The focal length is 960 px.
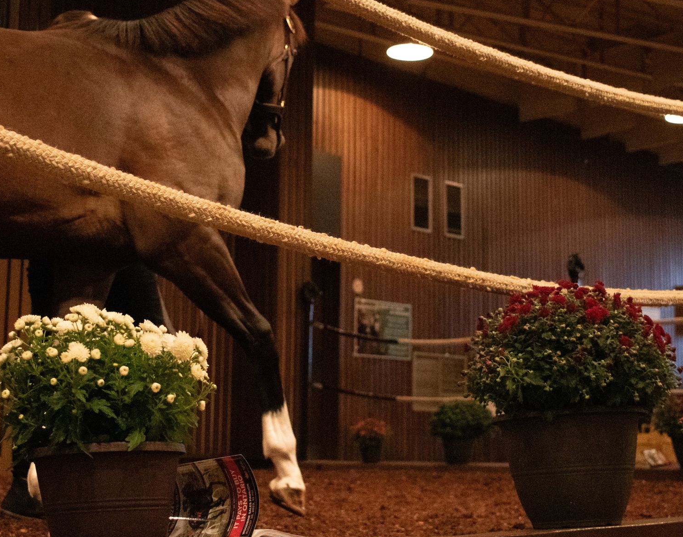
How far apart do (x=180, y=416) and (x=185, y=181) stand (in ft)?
3.75

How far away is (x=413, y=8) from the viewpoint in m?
8.91

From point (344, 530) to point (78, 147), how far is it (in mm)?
1061

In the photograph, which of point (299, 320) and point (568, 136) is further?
point (568, 136)

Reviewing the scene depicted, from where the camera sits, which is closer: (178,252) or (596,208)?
(178,252)

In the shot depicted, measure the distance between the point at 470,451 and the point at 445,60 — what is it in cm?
413

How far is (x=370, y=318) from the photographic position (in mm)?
9813

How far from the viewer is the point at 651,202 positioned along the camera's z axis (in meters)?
13.5

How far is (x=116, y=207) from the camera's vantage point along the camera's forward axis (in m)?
2.15

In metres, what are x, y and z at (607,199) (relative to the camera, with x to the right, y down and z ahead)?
(3.56, -0.93, 12.90)

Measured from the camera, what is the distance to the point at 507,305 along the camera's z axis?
2010mm

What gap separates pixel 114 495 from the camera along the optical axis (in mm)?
1176

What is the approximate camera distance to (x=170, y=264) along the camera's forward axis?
219 cm

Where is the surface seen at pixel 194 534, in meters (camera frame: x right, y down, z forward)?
(-0.19, 0.35, 1.28)

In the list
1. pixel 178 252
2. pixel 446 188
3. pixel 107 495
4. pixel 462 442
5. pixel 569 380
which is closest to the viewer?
pixel 107 495

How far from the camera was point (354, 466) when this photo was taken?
6126 mm

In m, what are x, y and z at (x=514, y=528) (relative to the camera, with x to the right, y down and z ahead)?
(0.34, 0.51, 1.90)

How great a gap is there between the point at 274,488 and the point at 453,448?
23.4ft

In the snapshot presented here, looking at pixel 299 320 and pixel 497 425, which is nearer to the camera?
pixel 497 425

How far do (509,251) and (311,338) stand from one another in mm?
4656

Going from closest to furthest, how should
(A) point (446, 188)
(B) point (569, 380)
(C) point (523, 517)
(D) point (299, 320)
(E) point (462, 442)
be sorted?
(B) point (569, 380)
(C) point (523, 517)
(D) point (299, 320)
(E) point (462, 442)
(A) point (446, 188)

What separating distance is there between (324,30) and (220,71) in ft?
23.1

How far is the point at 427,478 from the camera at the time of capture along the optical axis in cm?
516
